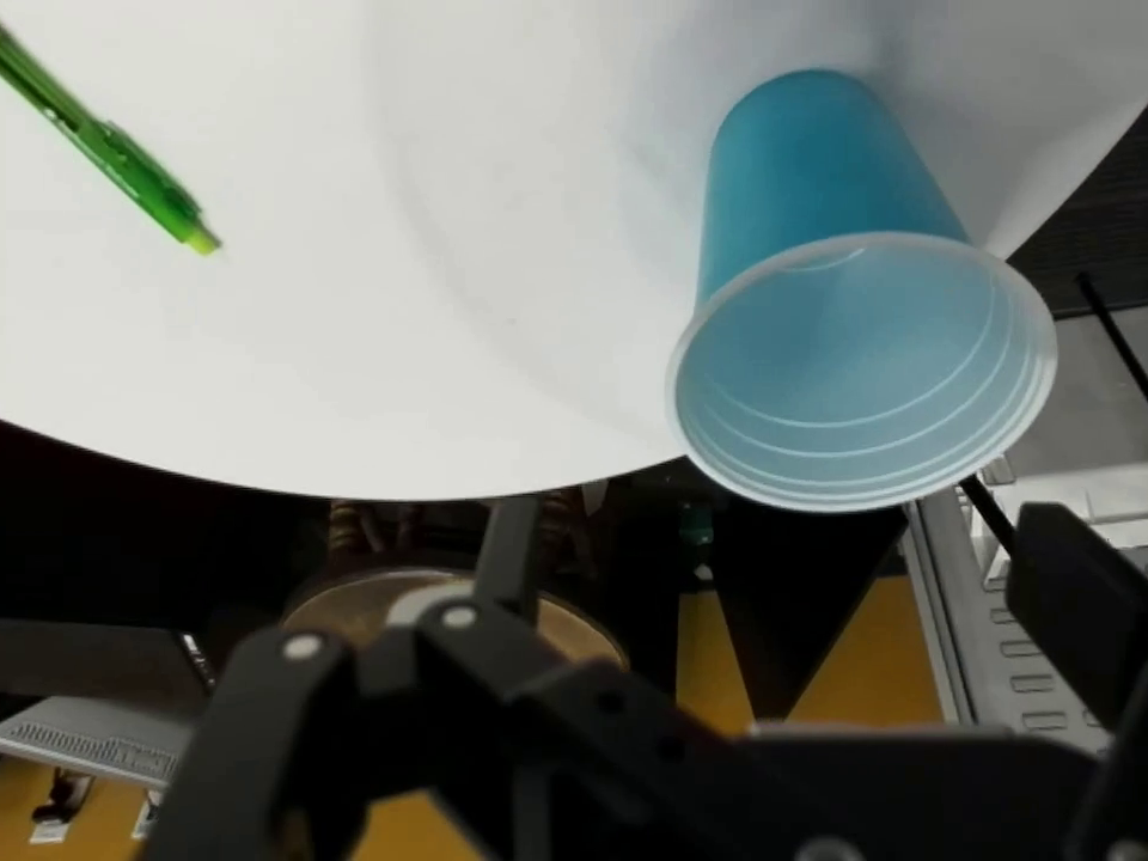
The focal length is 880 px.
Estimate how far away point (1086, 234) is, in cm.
110.7
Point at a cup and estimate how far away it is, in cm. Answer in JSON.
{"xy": [848, 286], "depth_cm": 27.8}
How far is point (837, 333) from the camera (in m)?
0.273
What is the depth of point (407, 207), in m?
0.313
